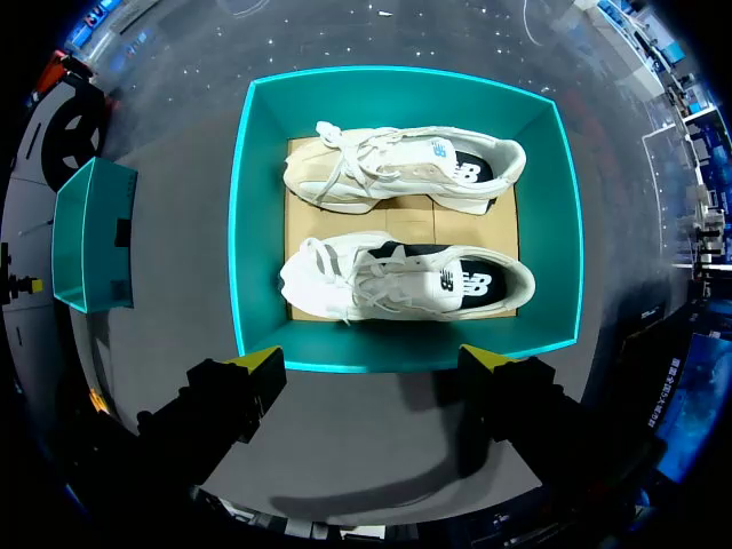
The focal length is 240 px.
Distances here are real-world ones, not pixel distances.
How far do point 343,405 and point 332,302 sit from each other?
200 millimetres

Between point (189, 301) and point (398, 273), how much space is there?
36.0 cm

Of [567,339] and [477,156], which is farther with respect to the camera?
[477,156]

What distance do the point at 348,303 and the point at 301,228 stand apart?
0.137 metres

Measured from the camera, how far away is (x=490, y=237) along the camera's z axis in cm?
32.9

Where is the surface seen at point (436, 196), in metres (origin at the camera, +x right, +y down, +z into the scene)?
(0.086, -0.088, 0.304)

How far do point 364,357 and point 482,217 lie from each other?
257mm

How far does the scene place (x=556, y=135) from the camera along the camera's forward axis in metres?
0.205

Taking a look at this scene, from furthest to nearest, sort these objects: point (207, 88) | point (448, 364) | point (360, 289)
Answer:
point (207, 88), point (360, 289), point (448, 364)

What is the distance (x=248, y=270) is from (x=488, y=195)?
0.895 ft

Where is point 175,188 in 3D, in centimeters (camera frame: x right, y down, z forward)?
(-36.4, -14.0, 32.8)

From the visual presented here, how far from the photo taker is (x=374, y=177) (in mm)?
239

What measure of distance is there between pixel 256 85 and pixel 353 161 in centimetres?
14.7

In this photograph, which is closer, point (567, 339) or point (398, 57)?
point (567, 339)

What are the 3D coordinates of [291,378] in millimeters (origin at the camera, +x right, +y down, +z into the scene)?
(-126, 181, 337)

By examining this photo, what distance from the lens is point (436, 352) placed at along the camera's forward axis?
218 mm

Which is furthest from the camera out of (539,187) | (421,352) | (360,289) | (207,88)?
(207,88)

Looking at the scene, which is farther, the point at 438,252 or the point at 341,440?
the point at 341,440

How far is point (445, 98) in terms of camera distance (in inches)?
9.15

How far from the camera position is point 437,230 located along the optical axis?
0.329 meters

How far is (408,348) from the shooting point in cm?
23.3

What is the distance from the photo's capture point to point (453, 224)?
328mm

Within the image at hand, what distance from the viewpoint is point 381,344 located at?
0.242 meters
